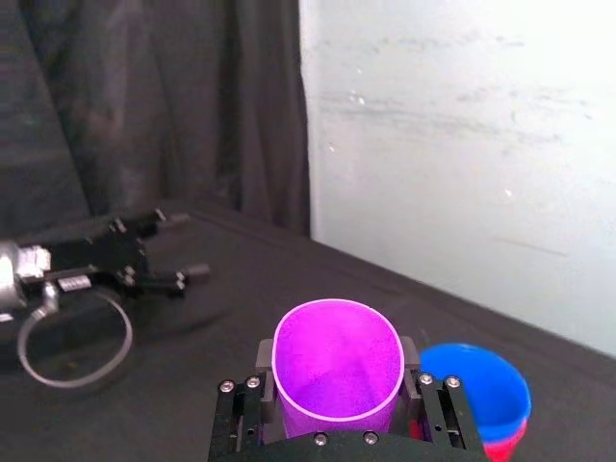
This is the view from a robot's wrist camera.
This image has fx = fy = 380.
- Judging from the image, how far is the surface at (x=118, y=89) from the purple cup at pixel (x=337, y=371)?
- Around 71.8 cm
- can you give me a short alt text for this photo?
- robot workspace with colorful cups on a dark table
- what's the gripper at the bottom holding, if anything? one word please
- cup
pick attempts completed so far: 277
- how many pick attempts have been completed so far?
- 277 pick attempts have been completed so far.
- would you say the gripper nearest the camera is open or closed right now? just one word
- open
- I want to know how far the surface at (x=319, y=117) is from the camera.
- Around 88.2 cm
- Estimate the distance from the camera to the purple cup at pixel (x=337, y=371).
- Around 19.3 cm
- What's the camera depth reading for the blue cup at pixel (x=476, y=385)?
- Around 25.2 cm
